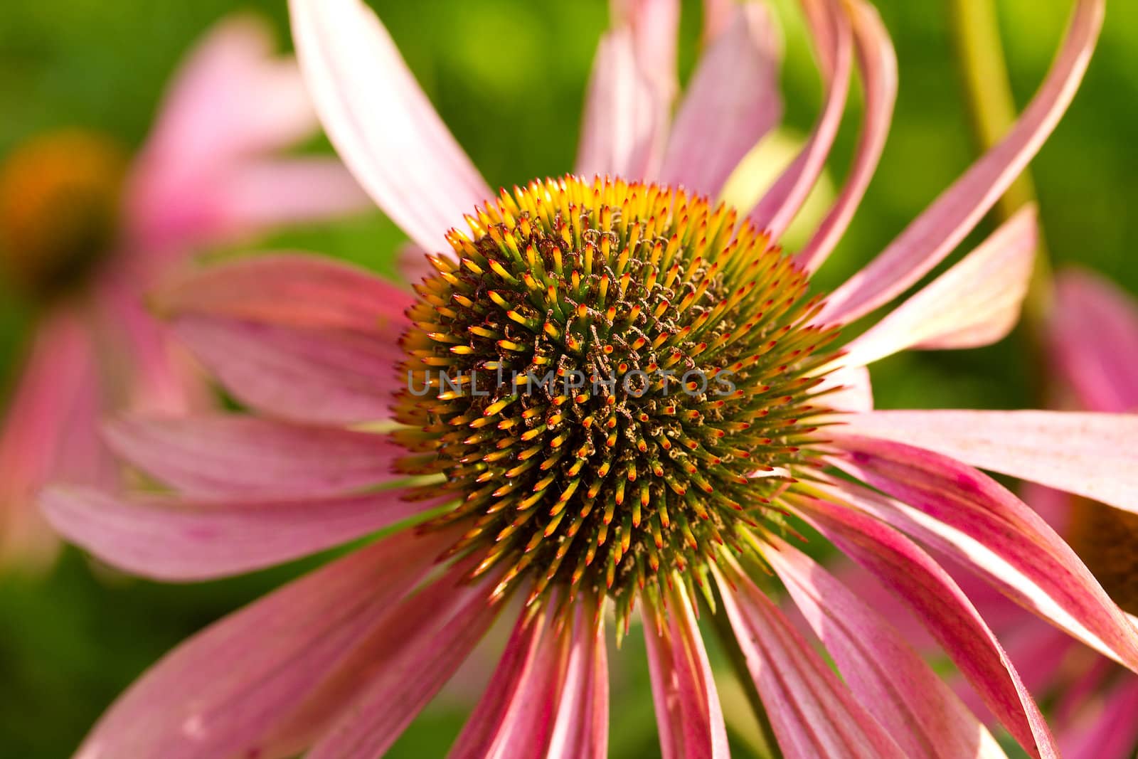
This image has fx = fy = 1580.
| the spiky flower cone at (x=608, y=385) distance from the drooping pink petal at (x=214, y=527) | 1.4 in. |
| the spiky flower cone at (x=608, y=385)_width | 1.3 in. |
